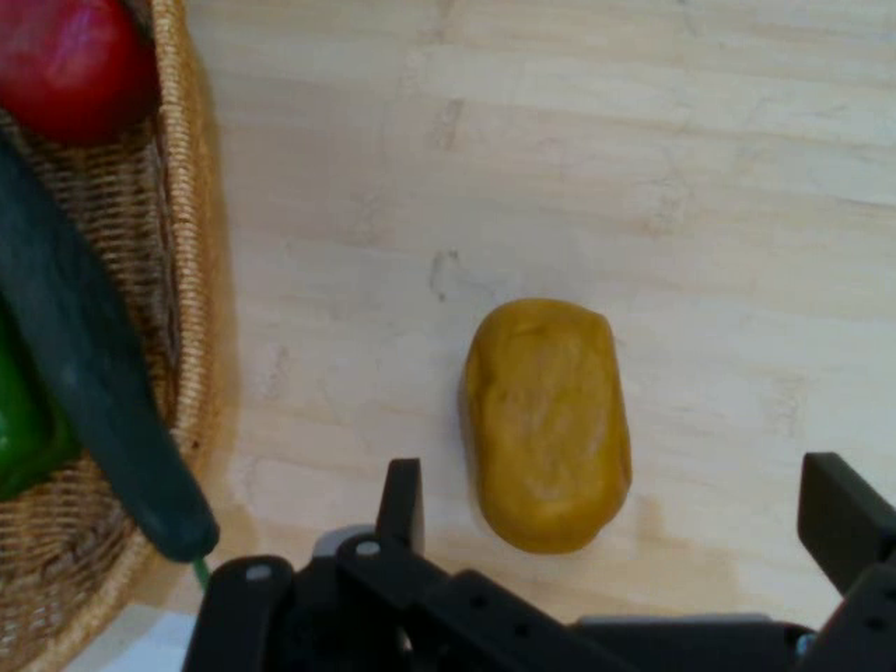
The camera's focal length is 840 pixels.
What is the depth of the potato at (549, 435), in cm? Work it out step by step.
Actual span: about 8.9 cm
Opposite edges: (528, 300), (567, 551)
Apparent span = sqrt((567 - 528)^2 + (551 - 300)^2) = 254 px
Distance from the camera = focal length * actual span / apparent span = 840 * 8.9 / 254 = 29.4 cm
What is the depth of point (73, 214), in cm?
38.4
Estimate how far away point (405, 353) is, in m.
0.350
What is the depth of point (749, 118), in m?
0.349
